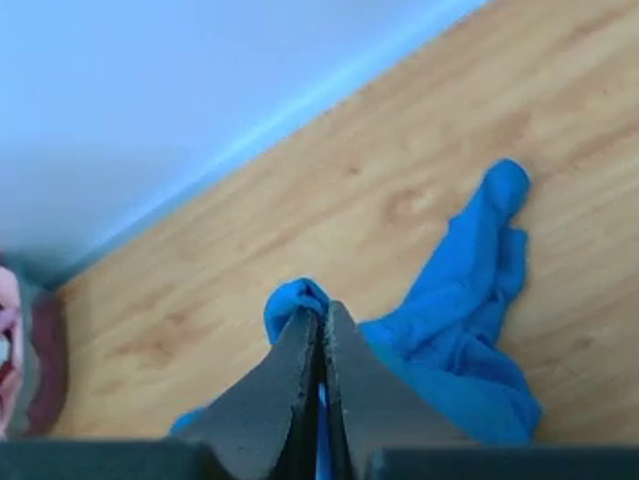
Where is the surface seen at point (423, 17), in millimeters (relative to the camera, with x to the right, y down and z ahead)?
(102, -219, 680)

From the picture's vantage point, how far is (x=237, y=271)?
73.2 centimetres

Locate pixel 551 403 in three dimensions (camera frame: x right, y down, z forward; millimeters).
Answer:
(168, 118, 505)

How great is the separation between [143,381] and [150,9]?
38.8cm

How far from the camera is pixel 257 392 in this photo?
0.10m

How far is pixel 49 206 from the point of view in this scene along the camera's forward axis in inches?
32.45

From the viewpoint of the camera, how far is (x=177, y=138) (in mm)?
771

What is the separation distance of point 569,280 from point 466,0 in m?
0.30

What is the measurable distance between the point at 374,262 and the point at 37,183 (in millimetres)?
406

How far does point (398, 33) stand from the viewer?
69.3cm

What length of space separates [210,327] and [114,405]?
154mm

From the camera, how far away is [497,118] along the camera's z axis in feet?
1.99

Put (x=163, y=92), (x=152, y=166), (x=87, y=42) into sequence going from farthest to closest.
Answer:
(x=152, y=166), (x=163, y=92), (x=87, y=42)

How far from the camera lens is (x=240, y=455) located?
7.2cm

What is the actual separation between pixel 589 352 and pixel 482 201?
13.8 cm

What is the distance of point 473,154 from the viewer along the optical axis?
1.999 ft

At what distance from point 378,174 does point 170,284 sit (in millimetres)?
278

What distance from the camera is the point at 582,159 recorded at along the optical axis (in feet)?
1.80

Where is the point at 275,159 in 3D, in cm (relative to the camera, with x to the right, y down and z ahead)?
(-4.7, -8.6, 75.1)

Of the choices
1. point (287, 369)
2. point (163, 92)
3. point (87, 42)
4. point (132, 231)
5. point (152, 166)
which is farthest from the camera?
point (132, 231)

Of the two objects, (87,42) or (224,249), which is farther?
(224,249)

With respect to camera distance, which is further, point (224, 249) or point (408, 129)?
point (224, 249)

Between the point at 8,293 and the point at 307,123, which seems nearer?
the point at 307,123
